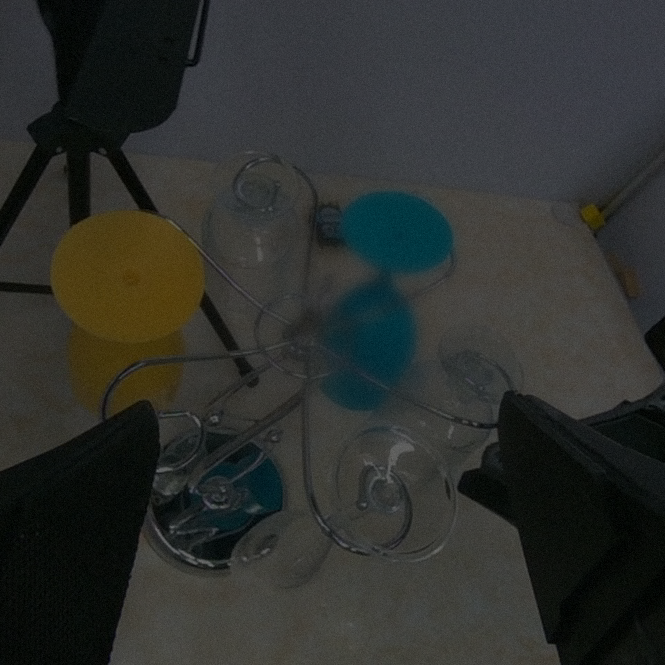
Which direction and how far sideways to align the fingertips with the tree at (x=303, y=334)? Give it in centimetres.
Left 1.8 centimetres.
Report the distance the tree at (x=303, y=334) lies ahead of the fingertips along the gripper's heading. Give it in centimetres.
13.2 centimetres.
